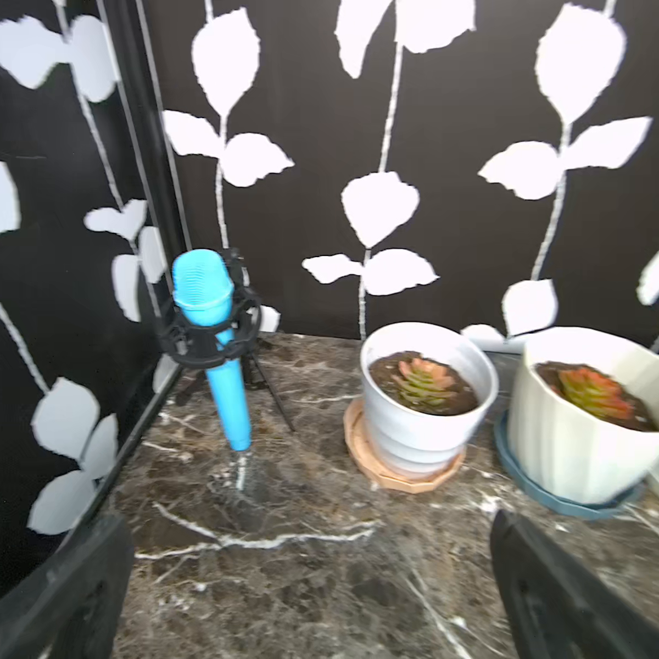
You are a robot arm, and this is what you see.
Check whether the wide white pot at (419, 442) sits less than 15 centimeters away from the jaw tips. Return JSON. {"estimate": false}
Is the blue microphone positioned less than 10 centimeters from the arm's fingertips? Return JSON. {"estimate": false}
